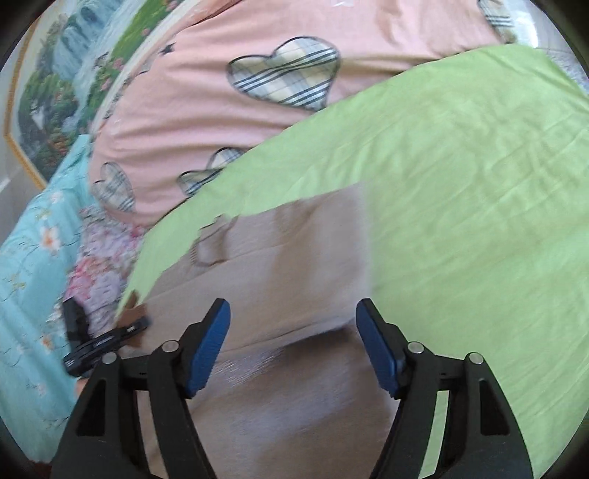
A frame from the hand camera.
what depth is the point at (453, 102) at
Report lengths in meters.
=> ~0.224 meters.
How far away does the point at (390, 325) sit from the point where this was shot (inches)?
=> ~3.4 inches.
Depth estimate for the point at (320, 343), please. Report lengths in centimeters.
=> ~16.7 centimeters.
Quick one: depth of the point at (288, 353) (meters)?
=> ~0.179 meters.
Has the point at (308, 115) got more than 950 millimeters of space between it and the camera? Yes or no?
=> No.
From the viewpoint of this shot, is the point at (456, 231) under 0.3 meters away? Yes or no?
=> Yes.
